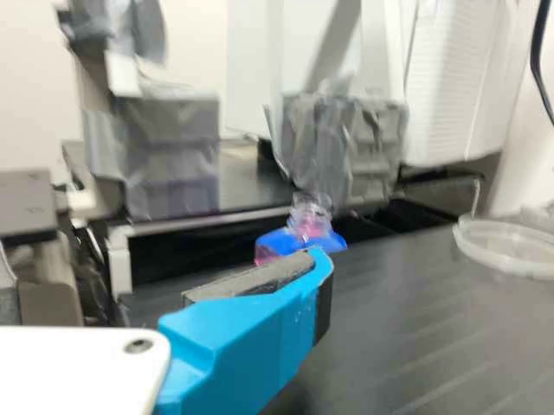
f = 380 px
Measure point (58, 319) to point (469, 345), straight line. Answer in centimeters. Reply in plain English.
Point (58, 319) and point (469, 345) are 30.6 cm apart.
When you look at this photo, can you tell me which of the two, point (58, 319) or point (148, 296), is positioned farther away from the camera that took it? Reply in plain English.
Comparing point (148, 296) and point (58, 319), the more distant object is point (58, 319).
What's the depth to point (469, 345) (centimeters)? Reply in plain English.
Looking through the camera, point (469, 345) is about 20.4 cm away.
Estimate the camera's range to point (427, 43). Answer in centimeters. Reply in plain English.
In camera coordinates, point (427, 43) has a depth of 42.9 cm.
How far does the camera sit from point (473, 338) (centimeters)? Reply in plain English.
Point (473, 338) appears at a camera distance of 21.1 cm.
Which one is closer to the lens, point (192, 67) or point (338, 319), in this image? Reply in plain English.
Of point (192, 67) and point (338, 319), the camera is closer to point (338, 319).
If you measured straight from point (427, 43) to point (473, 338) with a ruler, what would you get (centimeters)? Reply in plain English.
A string stretched from point (427, 43) to point (473, 338) would measure 34.3 cm.
